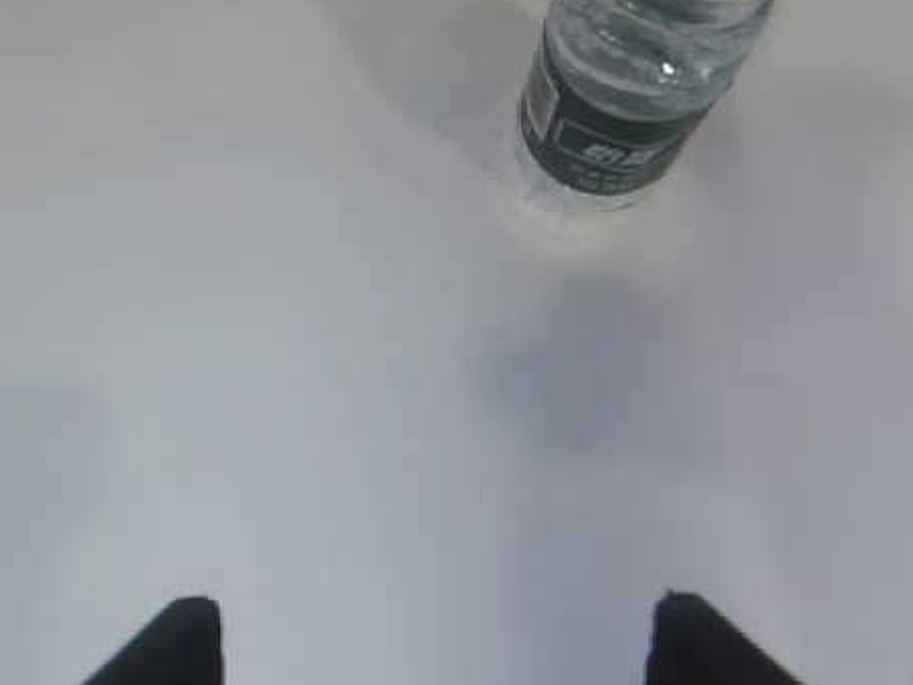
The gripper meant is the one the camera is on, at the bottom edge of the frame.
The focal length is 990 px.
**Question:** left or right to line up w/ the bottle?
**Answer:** Right

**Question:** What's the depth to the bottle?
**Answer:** ~25.2 centimetres

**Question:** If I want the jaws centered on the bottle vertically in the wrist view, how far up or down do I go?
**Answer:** Up by 7.0 centimetres

